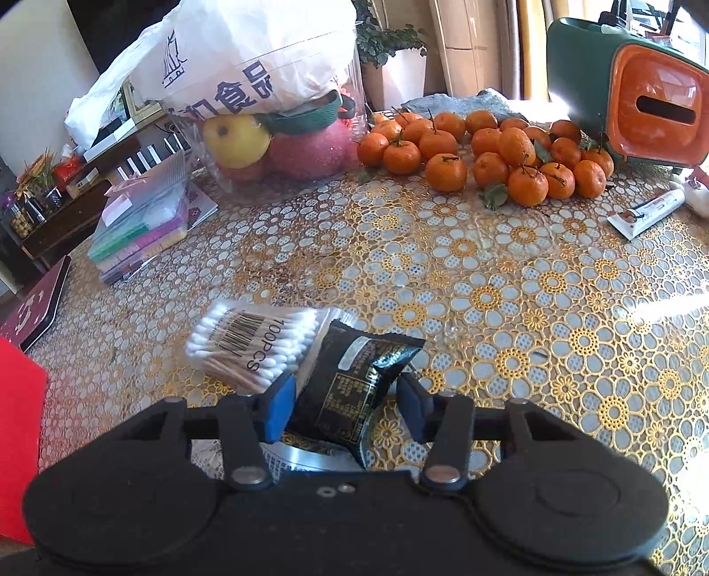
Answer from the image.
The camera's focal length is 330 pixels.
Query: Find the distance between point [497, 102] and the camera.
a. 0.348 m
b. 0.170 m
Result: a. 0.348 m
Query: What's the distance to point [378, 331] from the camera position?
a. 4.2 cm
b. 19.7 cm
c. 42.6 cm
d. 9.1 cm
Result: b. 19.7 cm
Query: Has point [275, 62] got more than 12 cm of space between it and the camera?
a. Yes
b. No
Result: a. Yes
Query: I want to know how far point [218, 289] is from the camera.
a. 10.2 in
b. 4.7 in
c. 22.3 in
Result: a. 10.2 in
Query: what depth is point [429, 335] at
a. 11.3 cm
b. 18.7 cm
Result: b. 18.7 cm
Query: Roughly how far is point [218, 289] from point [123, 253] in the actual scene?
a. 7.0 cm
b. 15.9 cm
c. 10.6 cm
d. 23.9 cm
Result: b. 15.9 cm
